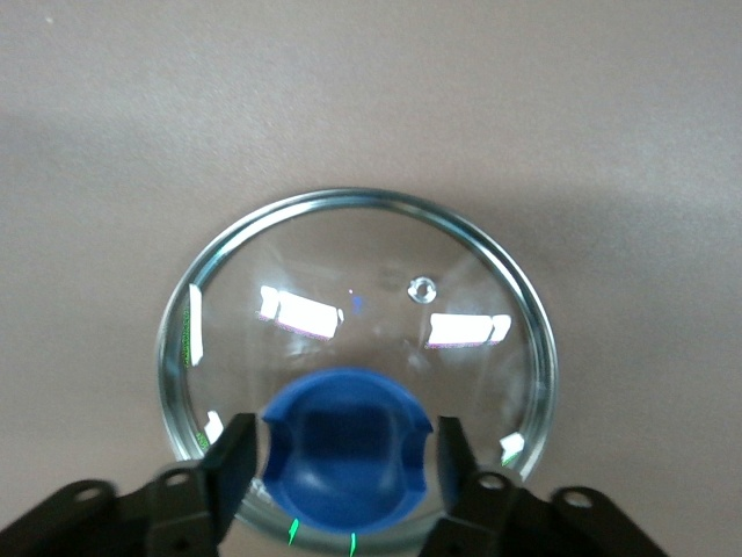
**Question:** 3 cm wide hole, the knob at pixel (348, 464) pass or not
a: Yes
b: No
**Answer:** b: No

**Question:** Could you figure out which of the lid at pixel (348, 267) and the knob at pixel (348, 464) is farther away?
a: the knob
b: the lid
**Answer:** b: the lid

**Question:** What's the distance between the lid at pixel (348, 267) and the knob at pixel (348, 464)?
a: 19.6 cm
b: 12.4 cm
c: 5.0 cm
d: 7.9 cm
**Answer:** d: 7.9 cm

